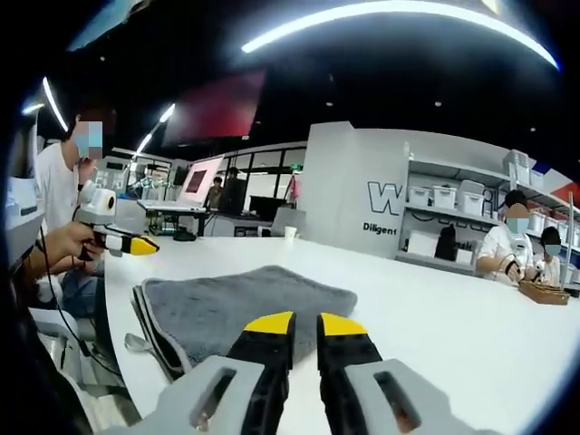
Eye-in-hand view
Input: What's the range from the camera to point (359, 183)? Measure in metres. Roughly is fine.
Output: 2.8 metres.
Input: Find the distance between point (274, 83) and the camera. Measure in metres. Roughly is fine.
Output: 2.2 metres.
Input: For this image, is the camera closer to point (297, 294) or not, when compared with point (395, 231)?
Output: Yes.
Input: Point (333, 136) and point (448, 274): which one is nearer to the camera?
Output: Point (448, 274).
